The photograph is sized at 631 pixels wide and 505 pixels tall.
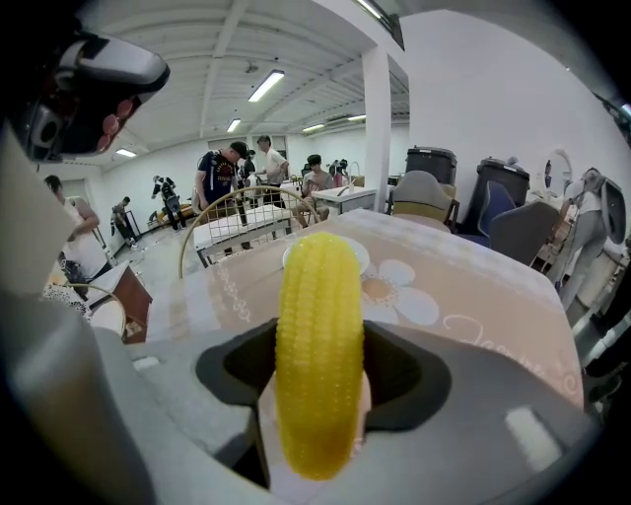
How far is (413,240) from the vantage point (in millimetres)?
311

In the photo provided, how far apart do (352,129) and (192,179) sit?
5791 mm

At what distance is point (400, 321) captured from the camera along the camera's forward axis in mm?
151

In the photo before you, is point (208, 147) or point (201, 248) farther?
point (208, 147)

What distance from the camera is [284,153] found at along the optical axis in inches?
201.24

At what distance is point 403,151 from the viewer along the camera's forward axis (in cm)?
373.2

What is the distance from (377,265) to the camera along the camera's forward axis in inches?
9.53

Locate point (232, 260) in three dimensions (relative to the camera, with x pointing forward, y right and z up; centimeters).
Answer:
(27.3, -17.5, -2.7)

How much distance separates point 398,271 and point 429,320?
0.306ft

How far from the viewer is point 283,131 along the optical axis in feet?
15.491

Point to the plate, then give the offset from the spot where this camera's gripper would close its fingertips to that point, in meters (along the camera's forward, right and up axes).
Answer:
(362, 254), offset (0.150, 0.083, 0.040)

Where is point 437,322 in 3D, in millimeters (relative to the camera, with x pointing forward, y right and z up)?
(140, 141, -89)

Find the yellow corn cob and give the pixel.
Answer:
[318,346]

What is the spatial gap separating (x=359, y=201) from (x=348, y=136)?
456.1 centimetres

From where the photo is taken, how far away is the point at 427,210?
3.541 ft

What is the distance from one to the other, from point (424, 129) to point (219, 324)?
2862mm

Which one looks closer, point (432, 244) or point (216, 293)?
point (216, 293)

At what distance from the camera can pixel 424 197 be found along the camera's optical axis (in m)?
1.050

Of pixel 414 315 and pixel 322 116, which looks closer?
pixel 414 315
